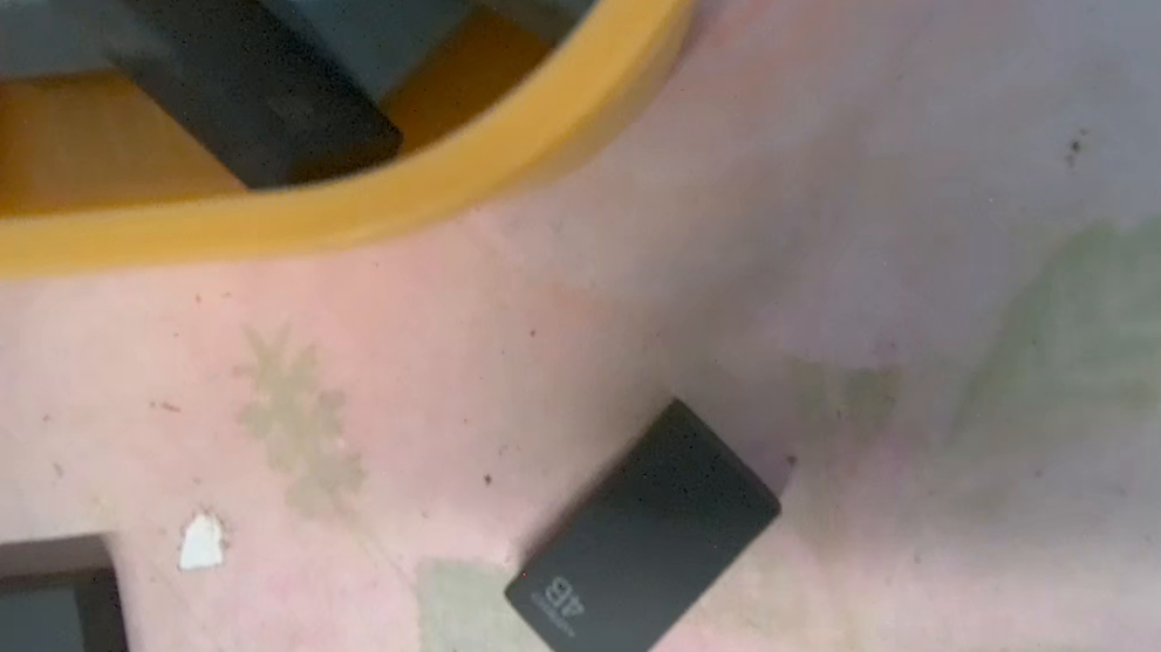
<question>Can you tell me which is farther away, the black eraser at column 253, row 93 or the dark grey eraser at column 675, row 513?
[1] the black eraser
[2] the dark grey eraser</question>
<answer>2</answer>
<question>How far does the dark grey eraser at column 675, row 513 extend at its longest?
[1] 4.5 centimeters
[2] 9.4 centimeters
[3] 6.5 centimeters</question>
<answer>1</answer>
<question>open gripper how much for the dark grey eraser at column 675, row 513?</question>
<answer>2.4 centimeters.</answer>
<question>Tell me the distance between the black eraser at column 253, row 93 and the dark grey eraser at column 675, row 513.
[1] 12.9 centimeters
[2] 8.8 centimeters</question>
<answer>2</answer>
